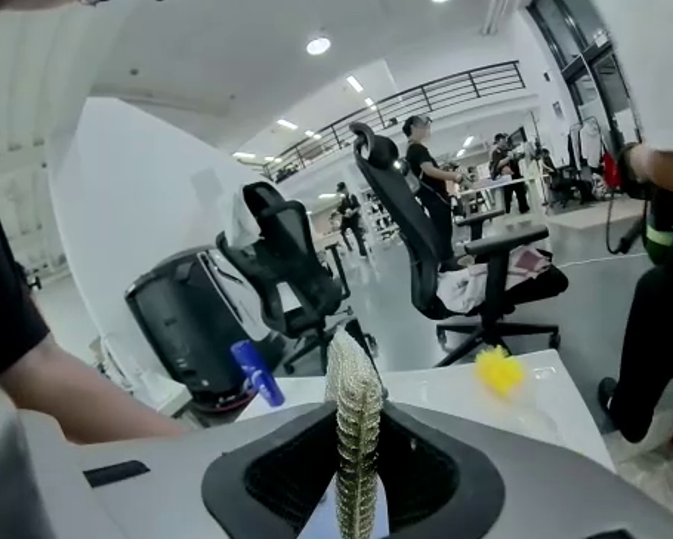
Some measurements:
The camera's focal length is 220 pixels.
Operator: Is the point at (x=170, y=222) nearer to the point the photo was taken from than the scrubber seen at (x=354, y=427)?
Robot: no
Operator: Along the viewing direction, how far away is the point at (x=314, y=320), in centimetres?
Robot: 121.0 cm
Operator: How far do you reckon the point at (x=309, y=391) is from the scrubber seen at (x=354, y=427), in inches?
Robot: 18.8 in
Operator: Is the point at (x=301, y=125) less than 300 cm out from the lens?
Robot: no
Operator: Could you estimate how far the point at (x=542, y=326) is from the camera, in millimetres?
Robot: 739 mm
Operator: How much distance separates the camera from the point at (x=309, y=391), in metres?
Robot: 0.492 m
